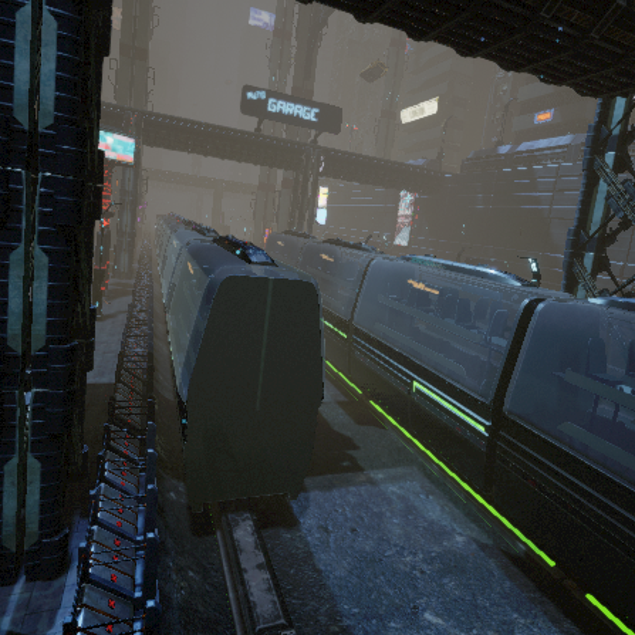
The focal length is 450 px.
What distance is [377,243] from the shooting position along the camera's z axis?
49093 millimetres

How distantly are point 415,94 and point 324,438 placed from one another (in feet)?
220

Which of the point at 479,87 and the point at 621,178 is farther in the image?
the point at 479,87

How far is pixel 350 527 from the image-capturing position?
11027 millimetres

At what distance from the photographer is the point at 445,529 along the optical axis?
446 inches

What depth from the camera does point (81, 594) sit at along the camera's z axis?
630 centimetres

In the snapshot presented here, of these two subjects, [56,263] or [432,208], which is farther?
[432,208]

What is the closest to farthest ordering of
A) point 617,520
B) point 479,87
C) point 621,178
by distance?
point 617,520
point 621,178
point 479,87

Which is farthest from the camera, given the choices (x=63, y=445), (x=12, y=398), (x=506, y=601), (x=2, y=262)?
(x=506, y=601)

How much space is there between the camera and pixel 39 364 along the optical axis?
6.64 metres

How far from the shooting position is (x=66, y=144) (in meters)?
6.06

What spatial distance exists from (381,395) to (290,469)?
650 centimetres

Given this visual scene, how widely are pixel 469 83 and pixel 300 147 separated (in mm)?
39648

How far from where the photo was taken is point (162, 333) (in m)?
24.4

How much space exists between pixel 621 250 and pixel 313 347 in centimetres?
2421

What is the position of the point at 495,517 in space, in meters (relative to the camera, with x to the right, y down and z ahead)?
(4.55, 5.04, 11.62)

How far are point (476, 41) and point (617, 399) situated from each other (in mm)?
7804

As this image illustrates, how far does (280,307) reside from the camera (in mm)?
9117

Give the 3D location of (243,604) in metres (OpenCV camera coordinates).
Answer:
(-1.17, 4.63, 7.75)

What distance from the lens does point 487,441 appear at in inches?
421

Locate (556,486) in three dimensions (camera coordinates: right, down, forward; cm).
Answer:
(469, 327, 884)

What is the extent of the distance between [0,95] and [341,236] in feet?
183
